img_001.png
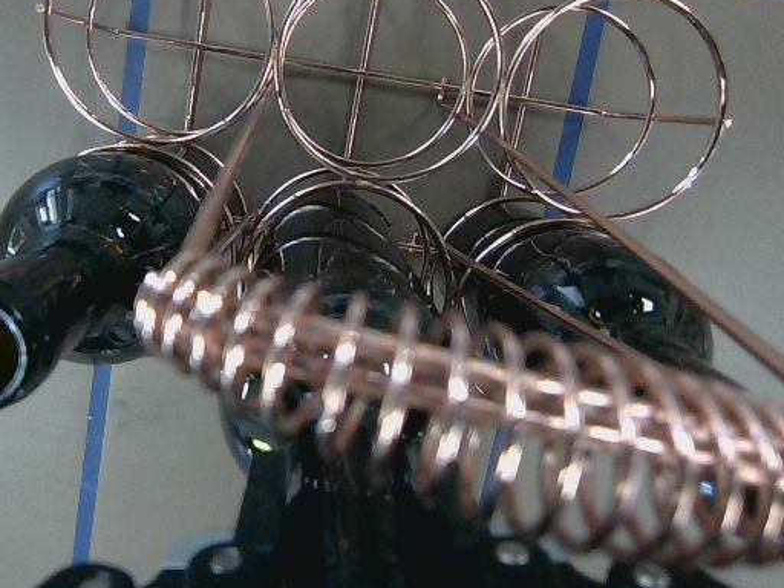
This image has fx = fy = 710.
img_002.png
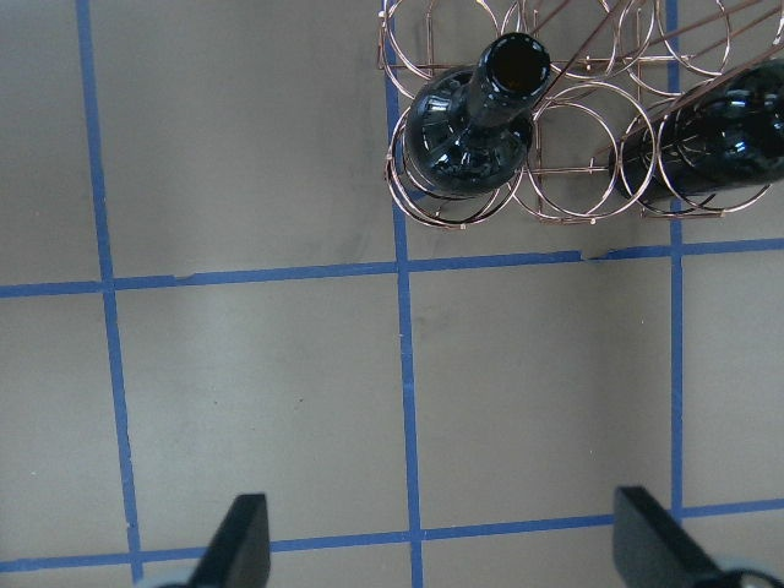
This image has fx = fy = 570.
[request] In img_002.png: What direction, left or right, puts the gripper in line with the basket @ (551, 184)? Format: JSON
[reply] {"answer": "right"}
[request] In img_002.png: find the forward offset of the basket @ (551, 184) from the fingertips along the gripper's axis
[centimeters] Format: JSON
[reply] {"answer_cm": 33.0}
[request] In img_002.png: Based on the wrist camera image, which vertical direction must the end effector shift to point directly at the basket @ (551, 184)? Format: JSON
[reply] {"answer": "up"}
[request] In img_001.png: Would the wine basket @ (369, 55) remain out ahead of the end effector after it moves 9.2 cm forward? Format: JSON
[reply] {"answer": true}
